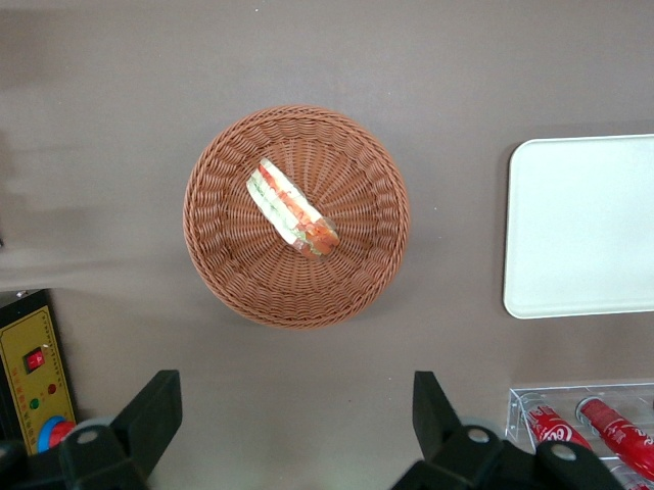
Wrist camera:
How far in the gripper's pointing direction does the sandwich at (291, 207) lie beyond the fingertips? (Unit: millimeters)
309

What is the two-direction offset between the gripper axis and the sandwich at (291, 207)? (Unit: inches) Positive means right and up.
-1.2, 2.0

